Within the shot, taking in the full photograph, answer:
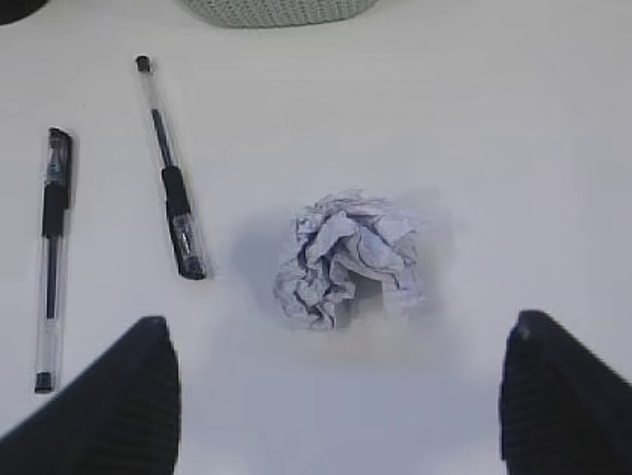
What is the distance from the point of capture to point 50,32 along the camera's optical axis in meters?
0.468

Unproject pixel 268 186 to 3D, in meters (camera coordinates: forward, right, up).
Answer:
(0.398, -0.026, 0.027)

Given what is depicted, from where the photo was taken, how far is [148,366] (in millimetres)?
104

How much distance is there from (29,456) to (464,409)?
0.911 ft

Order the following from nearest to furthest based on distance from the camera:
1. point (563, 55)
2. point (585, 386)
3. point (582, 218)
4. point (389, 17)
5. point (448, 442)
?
point (585, 386)
point (448, 442)
point (582, 218)
point (563, 55)
point (389, 17)

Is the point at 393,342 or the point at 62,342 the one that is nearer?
the point at 393,342

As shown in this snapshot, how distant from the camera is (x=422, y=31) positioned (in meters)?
0.419

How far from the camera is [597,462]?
8.2 cm

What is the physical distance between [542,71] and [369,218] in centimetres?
13.8

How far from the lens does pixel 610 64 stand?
38.8 cm

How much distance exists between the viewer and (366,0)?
42.2 cm

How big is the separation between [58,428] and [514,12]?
38.4 cm

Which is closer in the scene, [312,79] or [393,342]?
[393,342]

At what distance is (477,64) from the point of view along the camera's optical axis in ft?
1.324

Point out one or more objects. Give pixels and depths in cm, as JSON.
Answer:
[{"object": "paper", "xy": [351, 259], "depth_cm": 33.3}]

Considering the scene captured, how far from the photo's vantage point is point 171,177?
1.318 feet

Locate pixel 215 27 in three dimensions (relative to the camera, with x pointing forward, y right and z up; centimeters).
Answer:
(44.7, -6.1, 12.8)

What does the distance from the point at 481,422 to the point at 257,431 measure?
101mm
